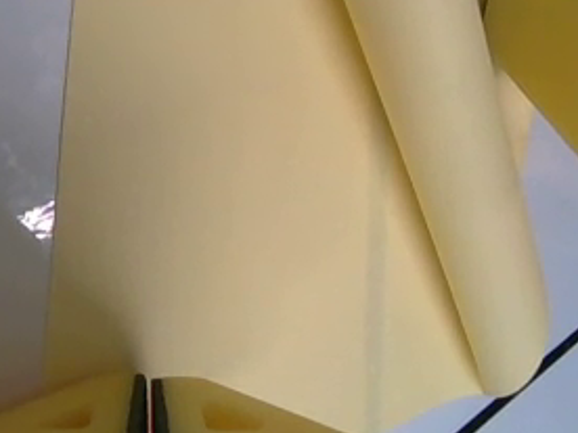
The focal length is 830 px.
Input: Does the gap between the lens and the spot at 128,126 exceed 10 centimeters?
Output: no
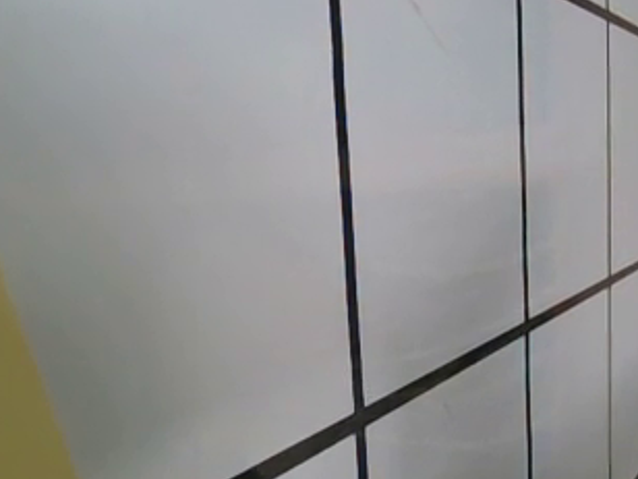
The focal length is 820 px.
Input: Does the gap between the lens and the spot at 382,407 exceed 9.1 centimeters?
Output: yes
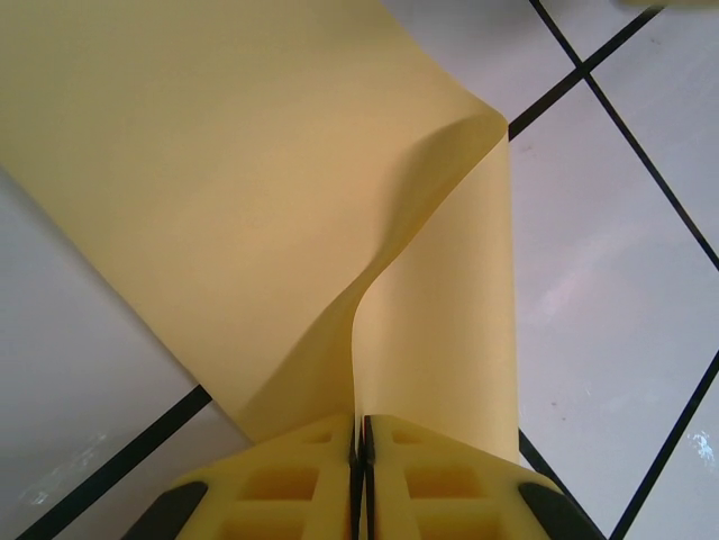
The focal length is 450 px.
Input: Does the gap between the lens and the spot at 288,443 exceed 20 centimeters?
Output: no
